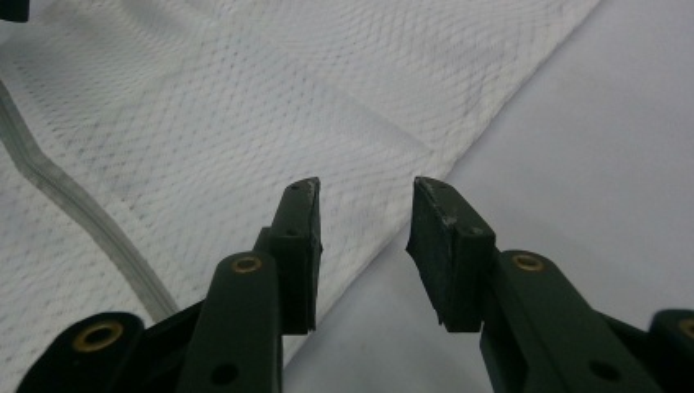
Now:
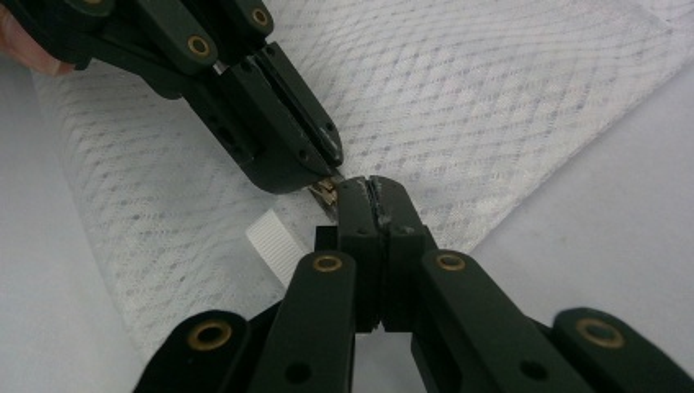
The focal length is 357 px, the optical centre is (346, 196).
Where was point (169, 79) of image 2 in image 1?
moved
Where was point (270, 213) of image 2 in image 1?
moved
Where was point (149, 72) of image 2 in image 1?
moved
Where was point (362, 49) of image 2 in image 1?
[207, 194]
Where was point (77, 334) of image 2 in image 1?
out of view
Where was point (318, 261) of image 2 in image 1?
on the gripper
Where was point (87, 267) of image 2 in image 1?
out of view
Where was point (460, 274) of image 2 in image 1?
on the gripper
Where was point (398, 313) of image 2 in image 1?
on the gripper
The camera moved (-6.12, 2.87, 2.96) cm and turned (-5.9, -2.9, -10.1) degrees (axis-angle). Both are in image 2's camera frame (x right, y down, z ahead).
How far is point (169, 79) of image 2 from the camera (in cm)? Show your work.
In image 1: it moved, so can't triangulate
Estimated depth: about 8.6 cm
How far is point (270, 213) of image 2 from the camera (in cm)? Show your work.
In image 1: it moved, so can't triangulate
Estimated depth: about 10.4 cm
